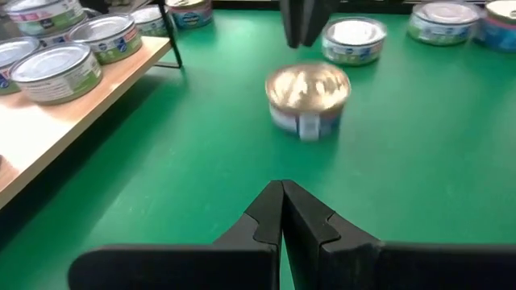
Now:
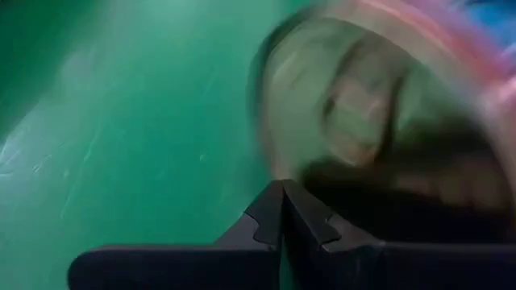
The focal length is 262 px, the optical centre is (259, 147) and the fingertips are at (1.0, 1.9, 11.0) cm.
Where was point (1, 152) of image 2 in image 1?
[116, 200]
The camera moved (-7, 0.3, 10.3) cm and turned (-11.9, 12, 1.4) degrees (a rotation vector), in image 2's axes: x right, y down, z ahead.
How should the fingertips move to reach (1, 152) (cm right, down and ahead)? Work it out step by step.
Same point in image 1: (116, 200)
Lens distortion: small
Without the rotation = (116, 200) rotated by (11.9, -12, -1.4) degrees = (40, 153)
Shift in x = 40 - 1 = 39 px
Pixels from centre = 40 - 259 = -219 px
Depth = (focal length * move right - pixels from centre * move ahead) / shift = (262 * (-7) - (-219) * 10.3) / 39 = (-1834 - (-2255.7)) / 39 = 421.7 / 39 = 10.8 cm
Right of the camera: about -10.8 cm
Down from the camera: about 0.2 cm
From the fingertips = (right, down, depth) - fingertips = (-10.8, 0.2, 10.8) - (1.0, 1.9, 11.0) = (-11.8, -1.7, -0.2) cm
Between the fingers? no
